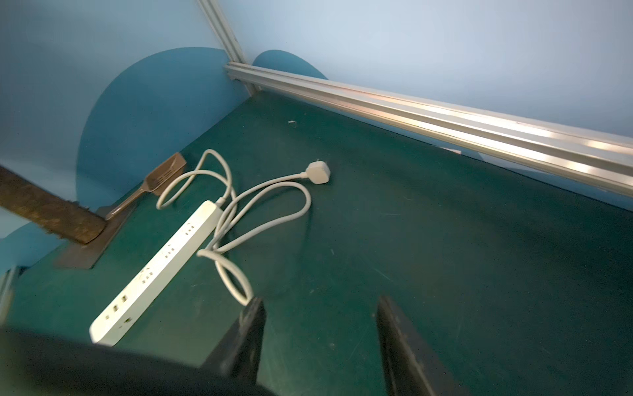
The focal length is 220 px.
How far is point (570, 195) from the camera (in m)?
0.247
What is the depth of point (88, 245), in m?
0.494
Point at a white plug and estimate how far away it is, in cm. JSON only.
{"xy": [317, 171], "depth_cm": 36.2}
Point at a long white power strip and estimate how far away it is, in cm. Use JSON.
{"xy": [117, 318], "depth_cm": 31.8}
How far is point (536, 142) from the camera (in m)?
0.209
